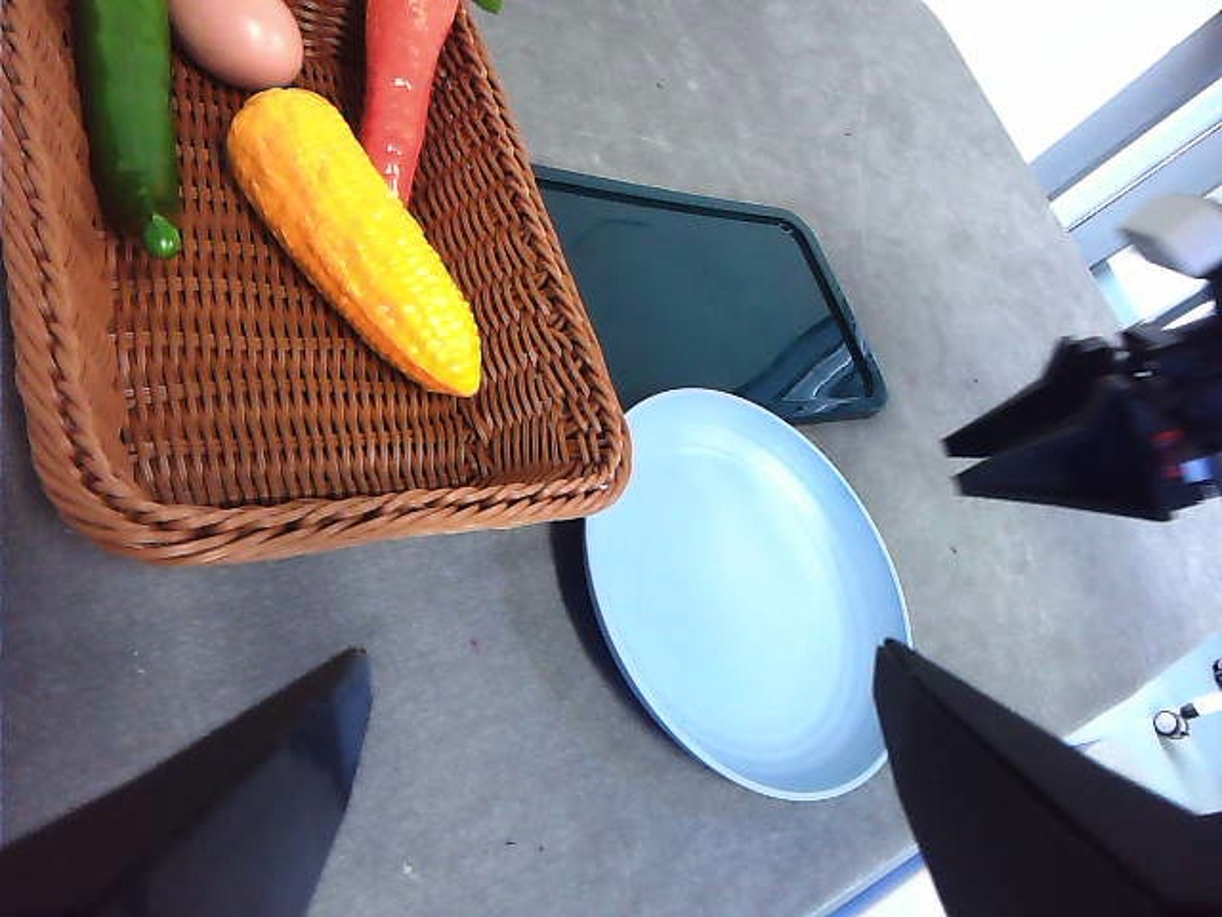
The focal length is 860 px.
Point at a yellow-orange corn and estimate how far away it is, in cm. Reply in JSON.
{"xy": [302, 170], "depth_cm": 32.6}
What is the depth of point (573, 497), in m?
0.317
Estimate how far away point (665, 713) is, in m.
0.355
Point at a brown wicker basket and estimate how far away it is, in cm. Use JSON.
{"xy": [214, 419], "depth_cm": 30.6}
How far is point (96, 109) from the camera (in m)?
0.314
